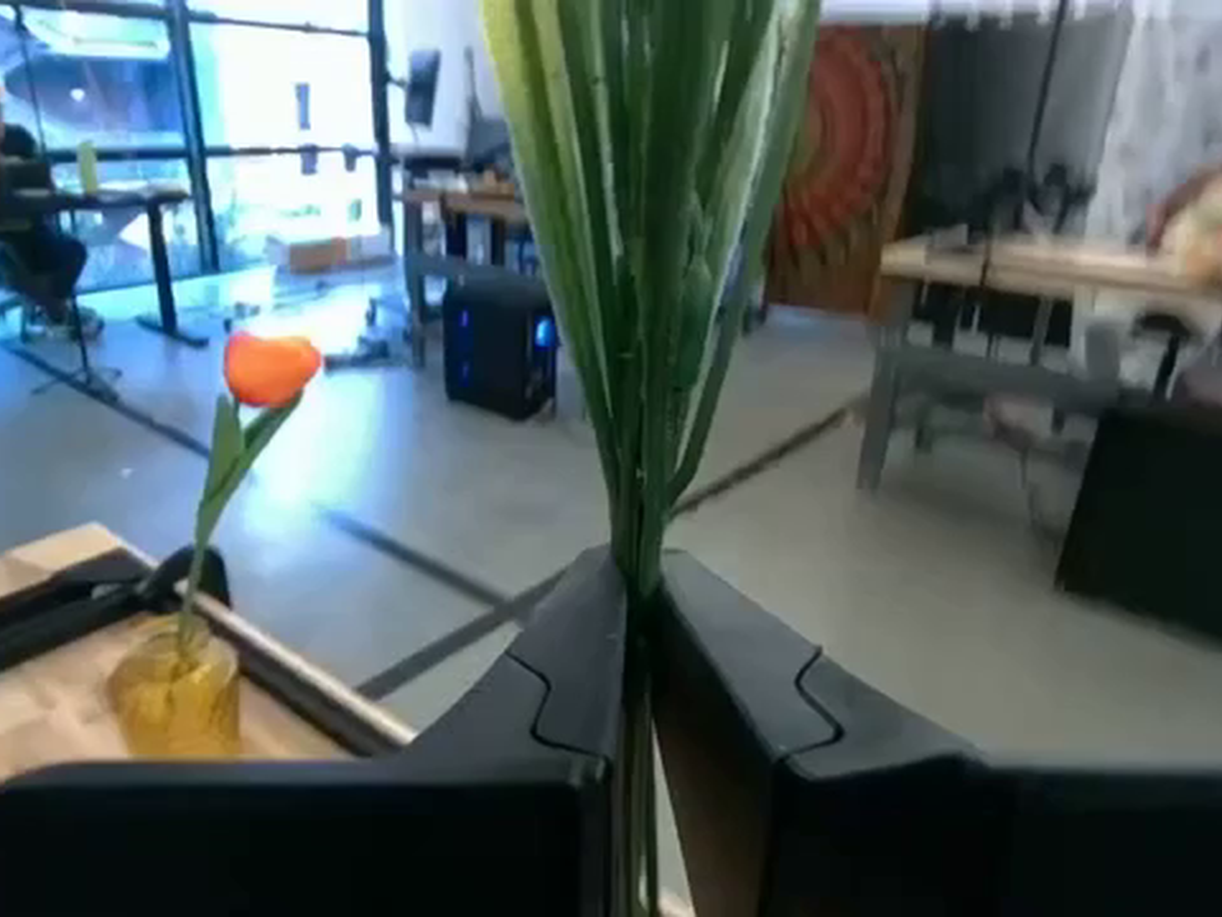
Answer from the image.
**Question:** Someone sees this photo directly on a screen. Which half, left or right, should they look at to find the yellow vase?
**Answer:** Left

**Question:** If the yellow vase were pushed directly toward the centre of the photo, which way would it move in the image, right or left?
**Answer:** Right

